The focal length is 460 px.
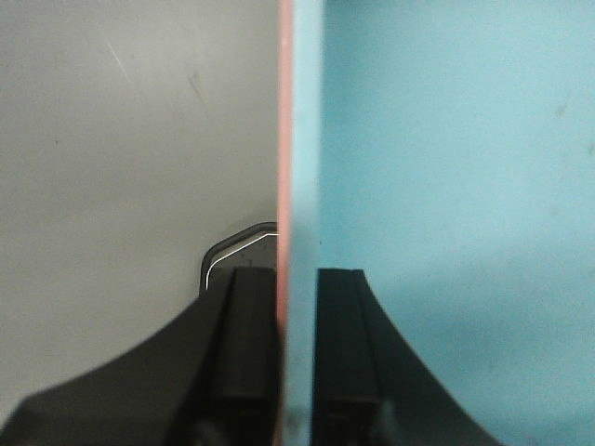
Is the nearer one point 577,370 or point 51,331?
point 577,370

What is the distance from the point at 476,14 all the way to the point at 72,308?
1035 mm

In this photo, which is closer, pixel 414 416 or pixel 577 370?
pixel 414 416

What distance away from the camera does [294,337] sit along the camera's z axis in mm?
85

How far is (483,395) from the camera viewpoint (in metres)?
0.19

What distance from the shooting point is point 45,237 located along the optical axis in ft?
3.25

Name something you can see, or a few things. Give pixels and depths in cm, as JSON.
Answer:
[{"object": "blue box", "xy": [447, 166], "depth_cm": 16.9}]

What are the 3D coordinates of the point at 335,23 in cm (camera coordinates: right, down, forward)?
(1.7, -6.6, 17.1)

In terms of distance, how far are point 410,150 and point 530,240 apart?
0.06 meters

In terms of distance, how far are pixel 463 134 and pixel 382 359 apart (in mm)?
112

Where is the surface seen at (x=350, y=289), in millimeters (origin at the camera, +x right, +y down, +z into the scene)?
(13, 19, 101)

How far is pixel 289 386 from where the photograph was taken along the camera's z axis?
84 millimetres

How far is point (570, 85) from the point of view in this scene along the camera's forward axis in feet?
0.58

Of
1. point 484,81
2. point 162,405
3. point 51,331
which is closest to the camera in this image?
point 162,405

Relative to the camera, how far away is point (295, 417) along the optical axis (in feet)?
0.27

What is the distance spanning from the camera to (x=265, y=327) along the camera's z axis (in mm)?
90

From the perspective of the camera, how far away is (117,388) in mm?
65

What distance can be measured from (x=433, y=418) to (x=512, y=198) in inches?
5.25
